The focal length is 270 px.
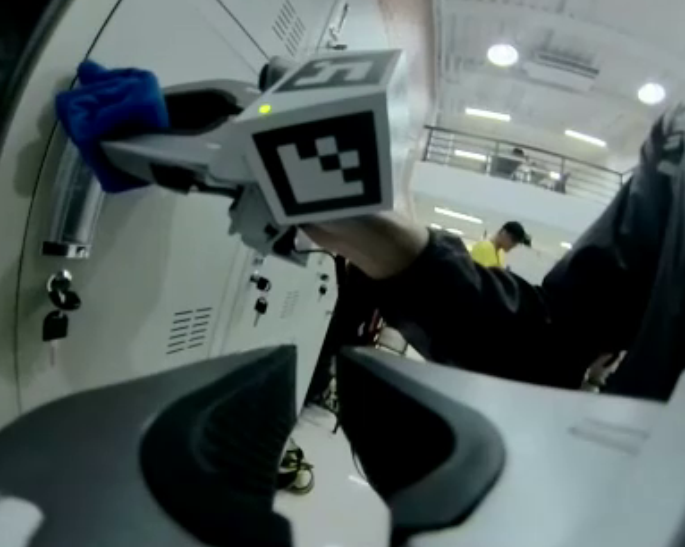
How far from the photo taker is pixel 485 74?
3.76 metres

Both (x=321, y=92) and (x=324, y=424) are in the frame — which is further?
(x=324, y=424)

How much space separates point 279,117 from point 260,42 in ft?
0.92

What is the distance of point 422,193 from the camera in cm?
489.4

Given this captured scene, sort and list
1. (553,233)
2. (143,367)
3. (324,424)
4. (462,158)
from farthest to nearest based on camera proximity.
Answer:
(462,158) > (553,233) > (324,424) > (143,367)

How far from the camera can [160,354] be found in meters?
0.28

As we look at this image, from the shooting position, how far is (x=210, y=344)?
1.199 feet

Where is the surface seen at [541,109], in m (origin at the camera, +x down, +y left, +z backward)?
(-2.880, -3.826, -3.915)

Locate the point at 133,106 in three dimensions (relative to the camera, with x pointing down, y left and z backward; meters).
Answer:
(-0.097, 0.127, -0.115)

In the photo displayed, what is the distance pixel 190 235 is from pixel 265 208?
180mm

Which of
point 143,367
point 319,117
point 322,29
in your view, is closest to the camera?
point 319,117

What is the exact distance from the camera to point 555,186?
14.548 feet

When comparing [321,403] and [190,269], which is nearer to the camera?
[190,269]

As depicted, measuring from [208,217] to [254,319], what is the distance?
0.746 feet

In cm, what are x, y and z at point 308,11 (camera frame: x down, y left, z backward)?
(-39.8, 4.4, -29.4)

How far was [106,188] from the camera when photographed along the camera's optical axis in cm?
14.8

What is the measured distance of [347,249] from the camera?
0.648 ft

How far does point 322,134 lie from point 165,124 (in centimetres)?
12.4

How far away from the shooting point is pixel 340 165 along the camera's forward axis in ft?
0.37

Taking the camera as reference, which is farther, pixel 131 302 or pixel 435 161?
pixel 435 161

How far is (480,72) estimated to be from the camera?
3760 millimetres

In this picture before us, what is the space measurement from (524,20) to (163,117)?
5365 millimetres

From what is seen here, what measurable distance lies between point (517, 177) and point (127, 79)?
5992 millimetres
